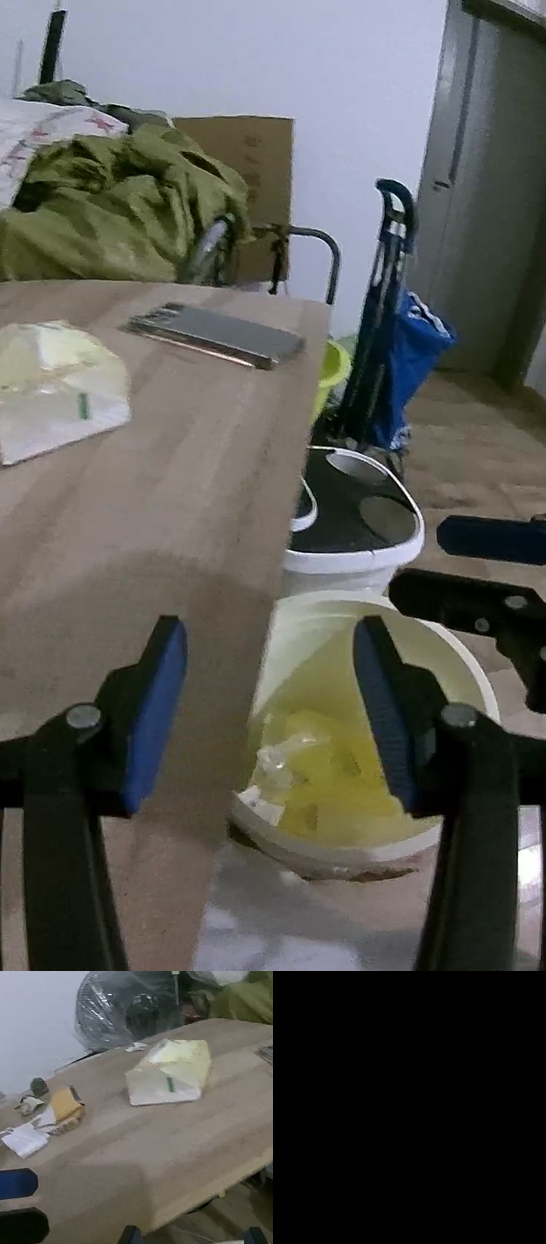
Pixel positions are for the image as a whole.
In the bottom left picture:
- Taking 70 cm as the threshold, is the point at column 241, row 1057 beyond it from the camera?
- Nope
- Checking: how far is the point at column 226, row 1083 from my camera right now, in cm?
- 32.5 cm
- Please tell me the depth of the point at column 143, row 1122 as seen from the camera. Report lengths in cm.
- 30.1 cm
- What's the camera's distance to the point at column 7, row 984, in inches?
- 29.8 in
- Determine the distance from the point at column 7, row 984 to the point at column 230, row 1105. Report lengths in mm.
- 864 mm
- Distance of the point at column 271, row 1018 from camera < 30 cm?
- Nope
